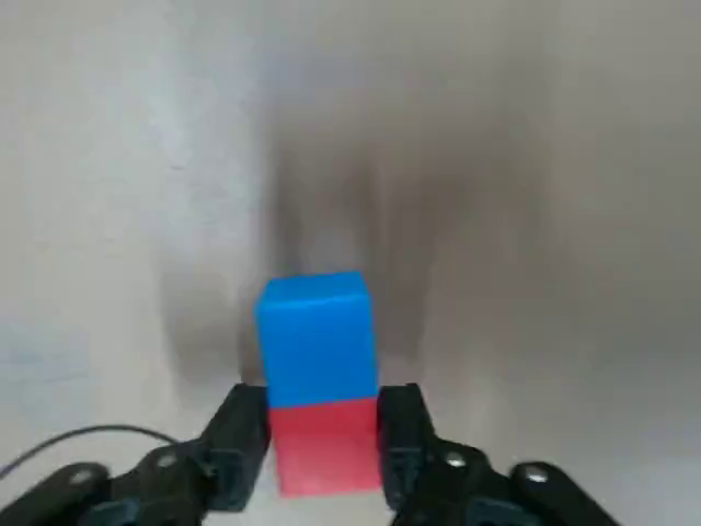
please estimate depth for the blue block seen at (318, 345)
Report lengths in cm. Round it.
13 cm

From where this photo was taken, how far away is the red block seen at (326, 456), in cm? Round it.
14 cm

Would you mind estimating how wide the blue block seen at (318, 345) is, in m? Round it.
0.03 m

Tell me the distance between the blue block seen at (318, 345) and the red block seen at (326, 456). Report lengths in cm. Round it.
4 cm

